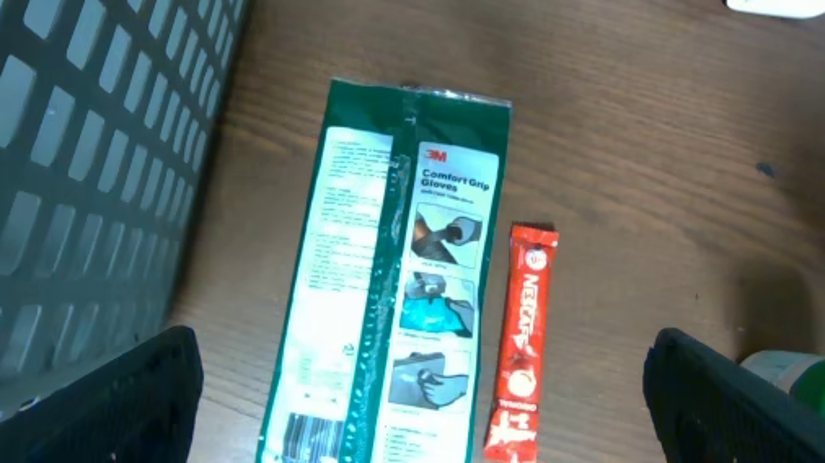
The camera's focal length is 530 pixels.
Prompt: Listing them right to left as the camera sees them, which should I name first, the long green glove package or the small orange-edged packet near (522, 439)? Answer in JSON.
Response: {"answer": "the small orange-edged packet"}

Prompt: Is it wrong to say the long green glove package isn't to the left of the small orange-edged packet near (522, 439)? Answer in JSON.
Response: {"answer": "yes"}

